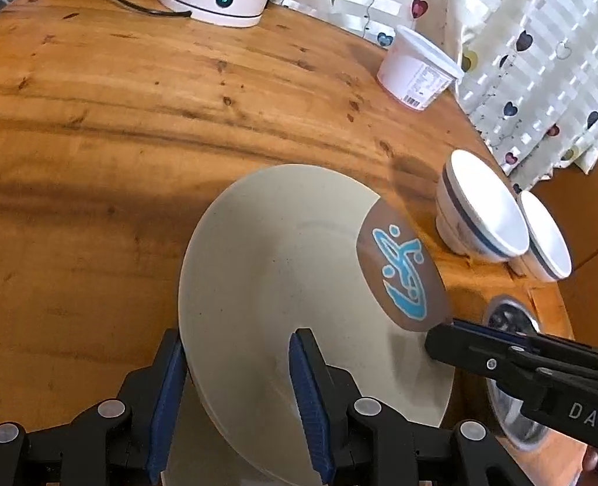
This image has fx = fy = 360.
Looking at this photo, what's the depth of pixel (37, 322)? Measured from the camera, pixel (37, 322) is 135 millimetres away.
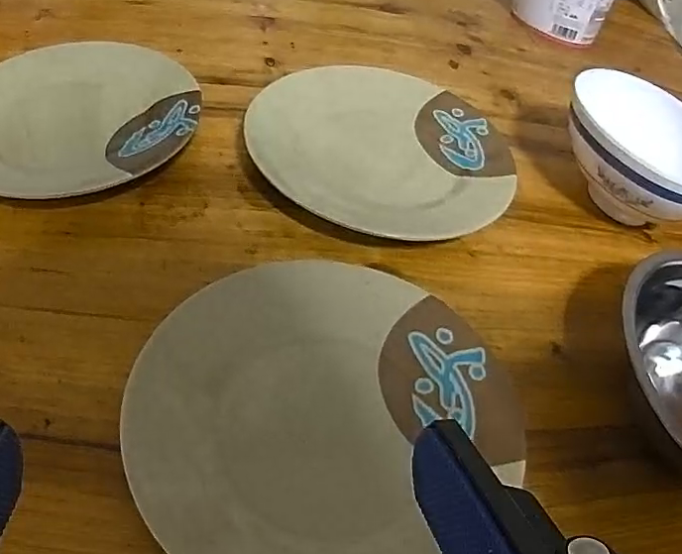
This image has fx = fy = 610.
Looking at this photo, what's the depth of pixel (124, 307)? Measured from the camera, pixel (124, 307) is 244 millimetres away.
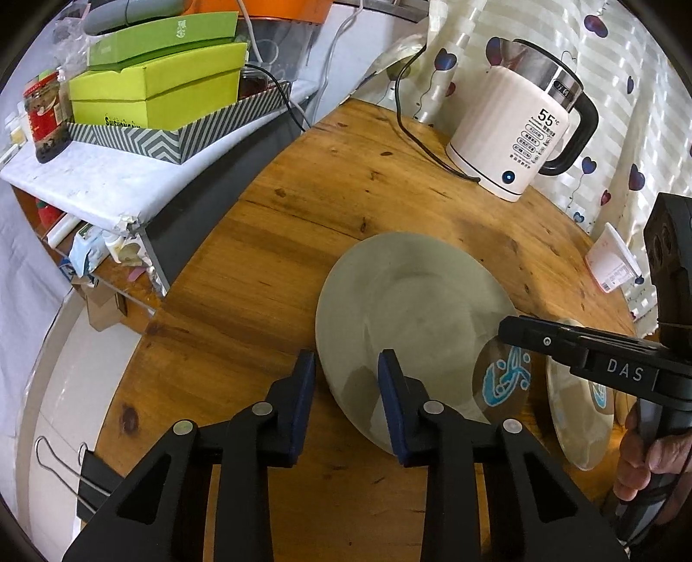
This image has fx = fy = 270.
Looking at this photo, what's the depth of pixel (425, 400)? Measured from the camera, pixel (425, 400) is 82 millimetres away.
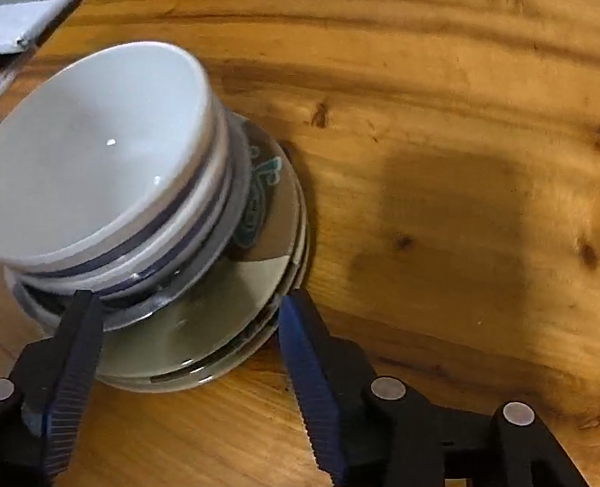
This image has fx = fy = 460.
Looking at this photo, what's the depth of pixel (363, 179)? Measured from the camera, pixel (363, 179) is 237 millimetres away.
